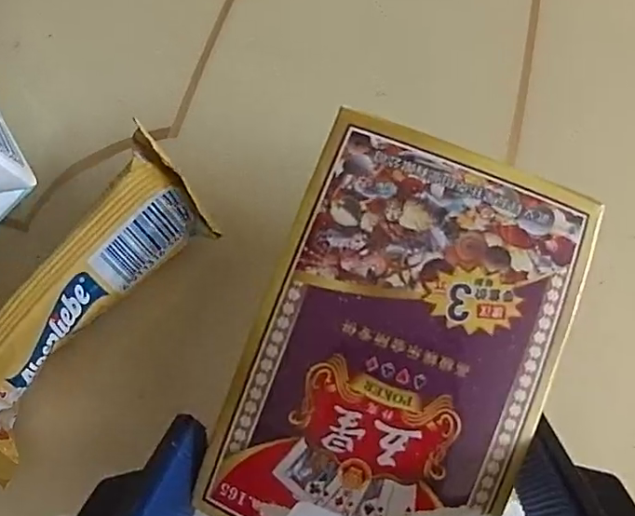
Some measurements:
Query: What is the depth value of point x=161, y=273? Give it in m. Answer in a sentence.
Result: From the lens, point x=161, y=273 is about 0.160 m away.
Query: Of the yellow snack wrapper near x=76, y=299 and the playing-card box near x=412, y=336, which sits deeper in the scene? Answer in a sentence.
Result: Depth comparison of the yellow snack wrapper near x=76, y=299 and the playing-card box near x=412, y=336: the farther is the yellow snack wrapper.
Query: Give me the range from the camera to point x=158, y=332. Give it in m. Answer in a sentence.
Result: The range from the camera to point x=158, y=332 is 0.156 m.
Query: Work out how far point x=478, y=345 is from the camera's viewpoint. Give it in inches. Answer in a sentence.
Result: Point x=478, y=345 has a depth from the camera of 4.0 in.
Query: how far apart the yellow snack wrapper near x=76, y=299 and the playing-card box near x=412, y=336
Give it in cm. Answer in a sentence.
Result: The real-world distance between the yellow snack wrapper near x=76, y=299 and the playing-card box near x=412, y=336 is approximately 8.3 cm.
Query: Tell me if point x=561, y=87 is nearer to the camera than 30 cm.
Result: yes
